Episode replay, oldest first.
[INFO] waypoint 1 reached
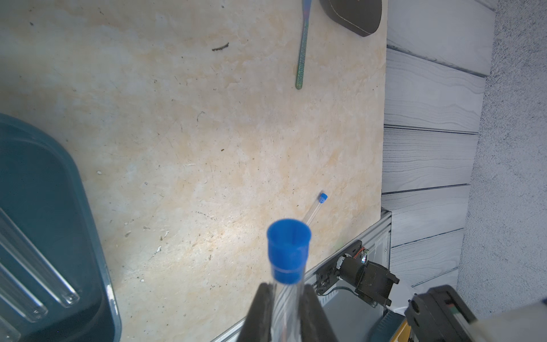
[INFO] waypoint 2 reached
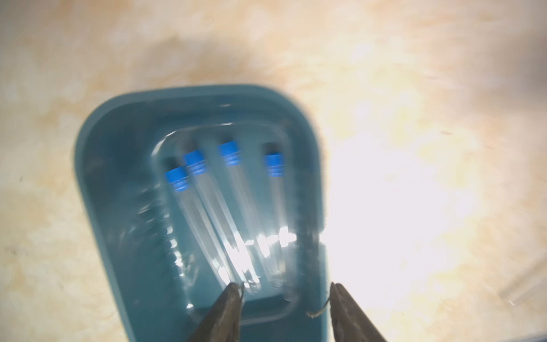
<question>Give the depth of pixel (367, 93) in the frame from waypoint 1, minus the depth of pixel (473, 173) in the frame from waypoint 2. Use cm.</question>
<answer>30.6cm</answer>
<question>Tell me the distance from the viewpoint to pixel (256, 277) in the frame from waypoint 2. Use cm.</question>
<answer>21.4cm</answer>
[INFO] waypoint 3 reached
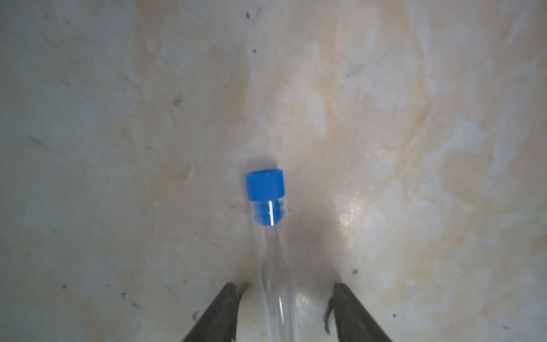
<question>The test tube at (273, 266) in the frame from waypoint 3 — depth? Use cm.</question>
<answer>9.1cm</answer>
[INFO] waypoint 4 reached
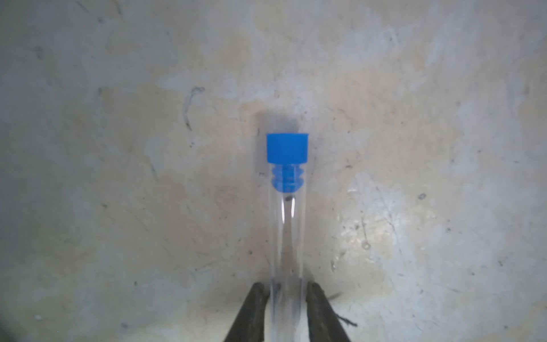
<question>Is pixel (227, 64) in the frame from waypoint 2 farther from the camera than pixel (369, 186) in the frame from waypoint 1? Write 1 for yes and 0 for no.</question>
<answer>0</answer>
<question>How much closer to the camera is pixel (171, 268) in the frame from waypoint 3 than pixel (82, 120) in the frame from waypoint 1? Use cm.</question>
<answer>11.4cm</answer>
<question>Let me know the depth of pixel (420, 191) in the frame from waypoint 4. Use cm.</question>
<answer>8.0cm</answer>
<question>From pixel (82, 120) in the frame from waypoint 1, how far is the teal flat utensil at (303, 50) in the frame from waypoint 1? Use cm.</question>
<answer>35.1cm</answer>
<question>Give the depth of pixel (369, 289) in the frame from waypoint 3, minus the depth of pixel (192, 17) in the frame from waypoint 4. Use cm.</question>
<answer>2.5cm</answer>
